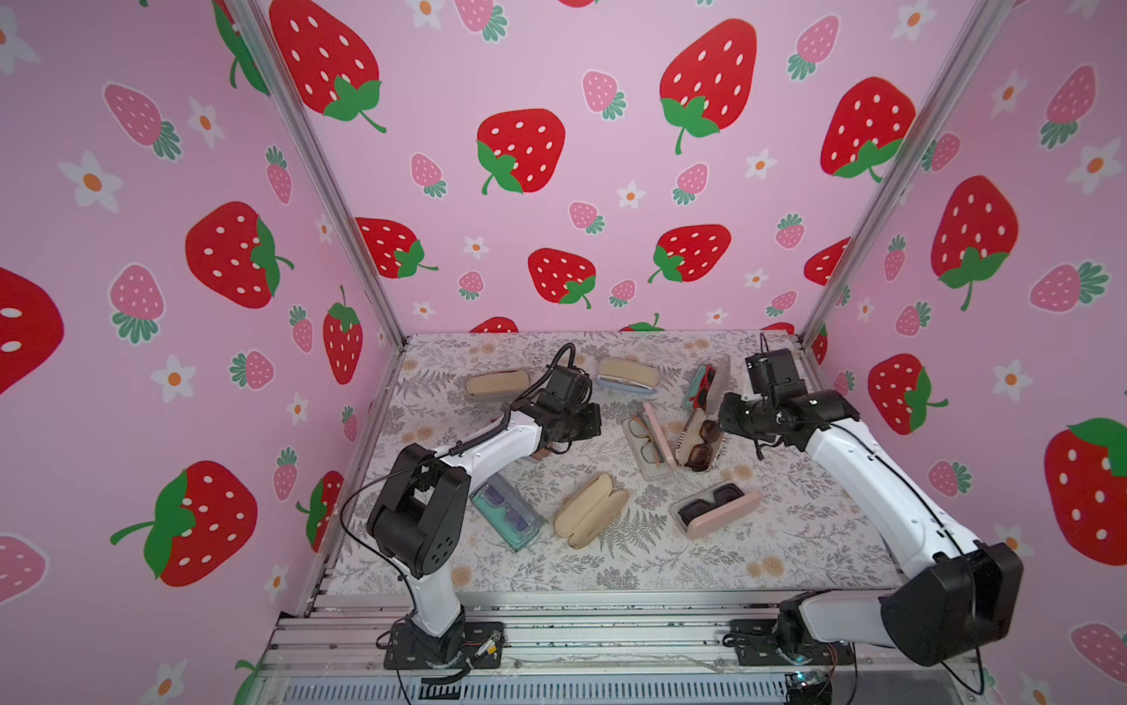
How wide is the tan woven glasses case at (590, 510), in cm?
9.4
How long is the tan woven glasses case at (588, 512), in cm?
14.4
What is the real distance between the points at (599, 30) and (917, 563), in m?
0.896
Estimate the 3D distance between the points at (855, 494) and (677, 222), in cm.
71.2
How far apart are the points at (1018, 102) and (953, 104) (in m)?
0.137
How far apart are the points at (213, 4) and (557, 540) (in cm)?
105.2
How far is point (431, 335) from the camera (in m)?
1.241
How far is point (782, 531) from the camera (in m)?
0.888
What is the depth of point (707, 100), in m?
0.818
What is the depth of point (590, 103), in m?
0.820
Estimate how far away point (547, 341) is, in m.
1.236
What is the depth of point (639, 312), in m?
1.204
